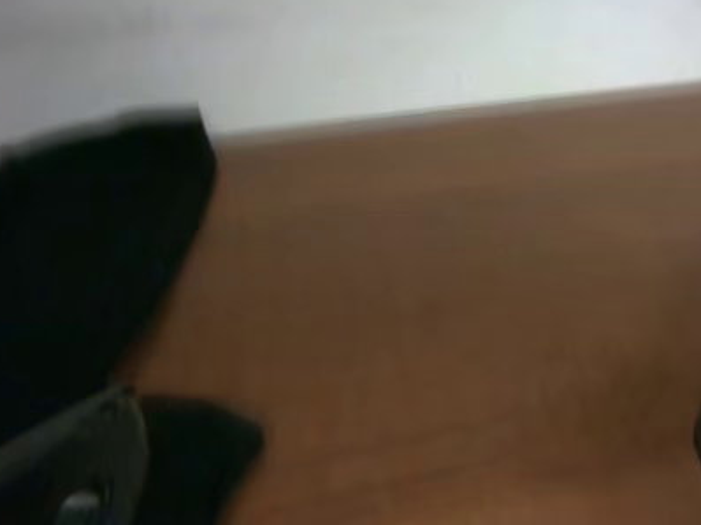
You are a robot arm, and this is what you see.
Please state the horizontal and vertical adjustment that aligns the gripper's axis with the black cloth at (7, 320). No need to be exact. left by 11 in, then down by 7 in
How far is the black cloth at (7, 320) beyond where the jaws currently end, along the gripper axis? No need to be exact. 10 in
